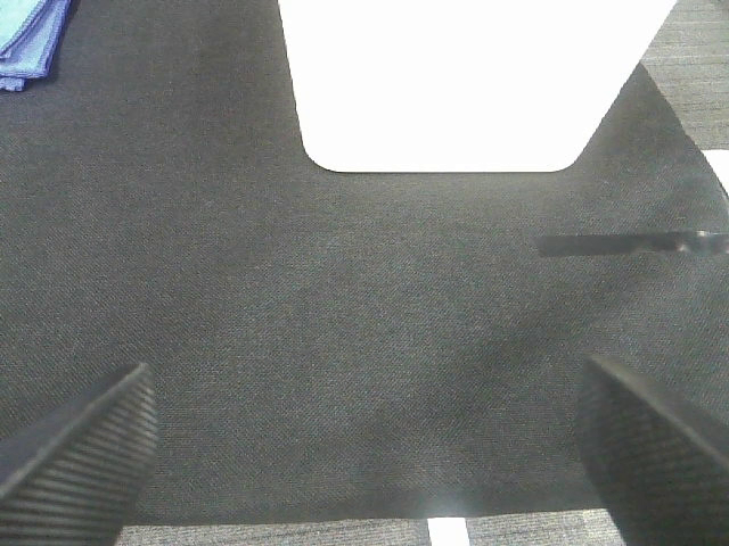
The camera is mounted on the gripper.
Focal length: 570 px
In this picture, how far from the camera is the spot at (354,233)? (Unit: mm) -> About 406 mm.
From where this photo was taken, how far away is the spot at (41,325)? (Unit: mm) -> Its depth is about 356 mm.
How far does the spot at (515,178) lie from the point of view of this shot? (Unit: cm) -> Looks like 44.2 cm.
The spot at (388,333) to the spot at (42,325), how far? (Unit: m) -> It's about 0.215 m.
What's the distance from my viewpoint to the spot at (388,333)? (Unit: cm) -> Depth: 36.1 cm.
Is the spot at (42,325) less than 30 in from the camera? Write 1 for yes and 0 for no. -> 1
